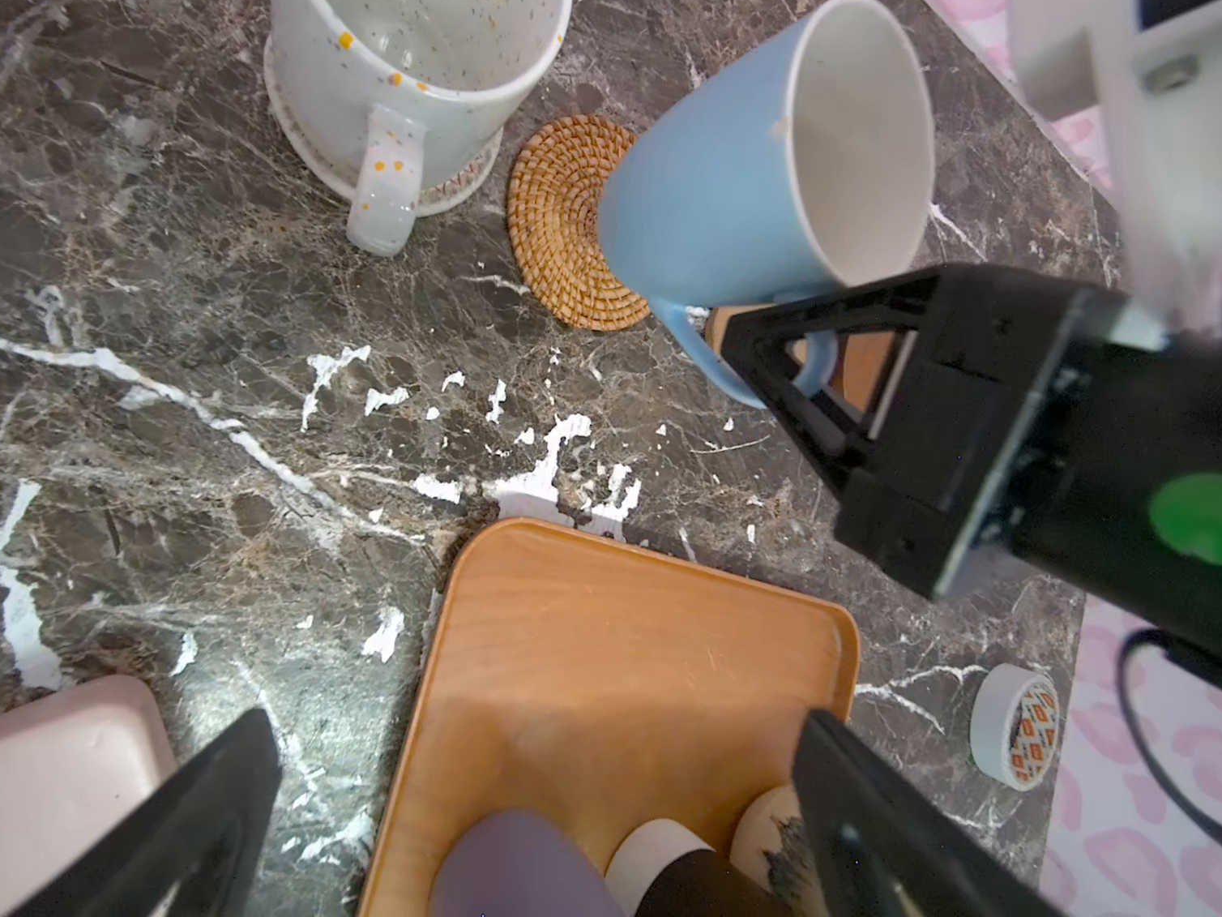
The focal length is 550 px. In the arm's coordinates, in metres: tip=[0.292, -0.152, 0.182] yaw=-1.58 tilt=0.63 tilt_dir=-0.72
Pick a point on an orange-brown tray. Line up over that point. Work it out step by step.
Orange-brown tray: at (624, 682)
Spot straight below the gripper: (359, 548)
Error right in the picture ≈ 0.145 m
Error up in the picture ≈ -0.084 m
Picture right, in the arm's axes = (cos(yaw), sin(yaw)) = (cos(-1.58), sin(-1.58)) = (-0.009, -1.000)
Picture up, in the arm's axes = (-sin(yaw), cos(yaw)) = (1.000, -0.009)
Move = error right × picture right + error up × picture up = 0.145 × (-0.009, -1.000) + (-0.084) × (1.000, -0.009) = (-0.085, -0.144) m
Target = tip + move = (0.292, -0.152) + (-0.085, -0.144) = (0.207, -0.296) m
Length of the move = √((-0.085)² + (-0.144)²) = 0.167 m
Lined up to begin with (within 0.02 m)? 0.167 ≥ 0.02, so no
